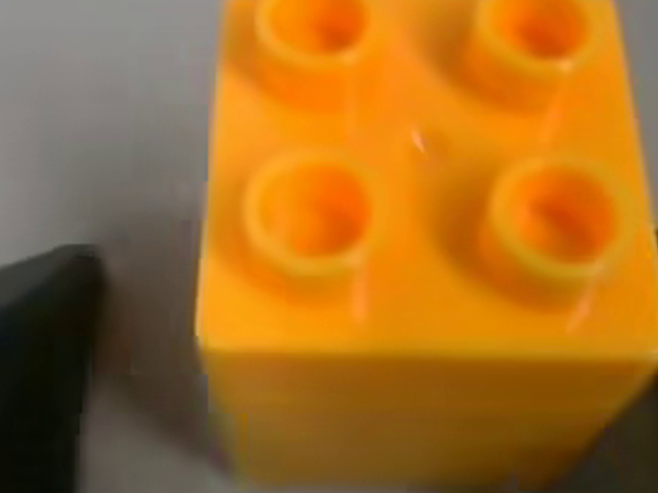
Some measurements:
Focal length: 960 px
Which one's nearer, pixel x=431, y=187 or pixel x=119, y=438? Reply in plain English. Pixel x=431, y=187.
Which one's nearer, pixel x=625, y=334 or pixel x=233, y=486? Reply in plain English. Pixel x=625, y=334.
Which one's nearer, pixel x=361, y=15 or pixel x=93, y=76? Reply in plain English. Pixel x=361, y=15.
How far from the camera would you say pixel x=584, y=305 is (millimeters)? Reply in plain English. The depth is 68 millimeters.
